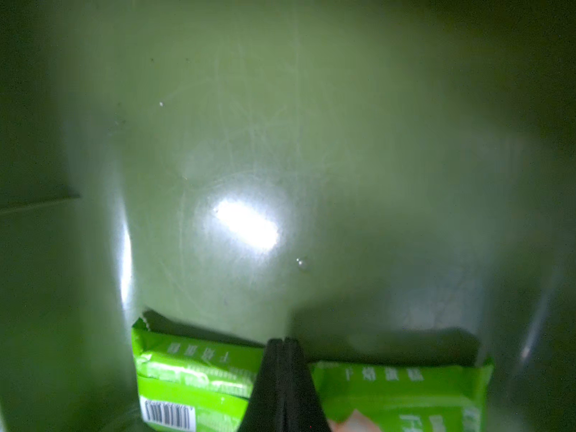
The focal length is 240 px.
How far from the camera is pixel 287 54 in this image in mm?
79

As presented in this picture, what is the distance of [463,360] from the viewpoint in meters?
0.095

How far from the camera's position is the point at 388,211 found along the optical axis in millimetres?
87

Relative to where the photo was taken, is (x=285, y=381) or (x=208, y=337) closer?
(x=285, y=381)

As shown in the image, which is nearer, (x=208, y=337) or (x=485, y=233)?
(x=485, y=233)

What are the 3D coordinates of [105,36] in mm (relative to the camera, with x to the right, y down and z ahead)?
(-66, -60, 84)

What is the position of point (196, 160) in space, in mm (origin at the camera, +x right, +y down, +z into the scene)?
(-35, -20, 92)

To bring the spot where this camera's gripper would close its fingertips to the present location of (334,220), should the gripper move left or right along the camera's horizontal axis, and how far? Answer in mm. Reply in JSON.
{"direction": "right", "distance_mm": 19}

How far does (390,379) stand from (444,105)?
92 mm

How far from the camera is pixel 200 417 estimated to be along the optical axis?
0.346 ft

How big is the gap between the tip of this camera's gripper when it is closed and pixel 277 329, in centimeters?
0.9

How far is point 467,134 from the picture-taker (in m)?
0.078

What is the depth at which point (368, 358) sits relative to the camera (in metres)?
0.100

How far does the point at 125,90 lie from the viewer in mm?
89

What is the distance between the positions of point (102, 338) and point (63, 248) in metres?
0.045

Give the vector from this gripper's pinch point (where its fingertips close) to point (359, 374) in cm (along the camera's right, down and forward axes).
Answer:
(3.0, 0.8, 0.1)

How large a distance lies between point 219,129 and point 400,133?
63 millimetres

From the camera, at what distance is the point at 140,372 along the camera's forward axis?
105mm

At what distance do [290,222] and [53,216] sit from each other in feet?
0.298

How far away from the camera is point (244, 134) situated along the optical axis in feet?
0.287

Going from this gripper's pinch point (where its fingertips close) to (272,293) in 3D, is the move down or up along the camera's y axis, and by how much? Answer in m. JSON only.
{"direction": "up", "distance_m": 0.020}

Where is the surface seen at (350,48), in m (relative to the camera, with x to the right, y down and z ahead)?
(0.019, -0.049, 0.076)

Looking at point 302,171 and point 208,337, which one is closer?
point 302,171

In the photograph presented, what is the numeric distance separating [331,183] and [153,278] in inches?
3.37

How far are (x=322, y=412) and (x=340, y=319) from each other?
39mm
